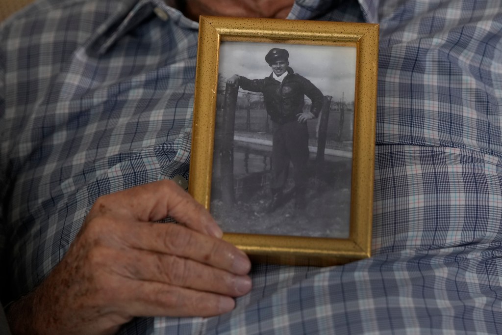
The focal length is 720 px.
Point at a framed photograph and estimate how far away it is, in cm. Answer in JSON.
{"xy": [287, 137], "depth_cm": 52.1}
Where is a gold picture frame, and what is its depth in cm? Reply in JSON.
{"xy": [359, 134], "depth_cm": 51.9}
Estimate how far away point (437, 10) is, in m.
0.684
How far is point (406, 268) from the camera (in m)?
0.557
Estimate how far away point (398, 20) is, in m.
0.693
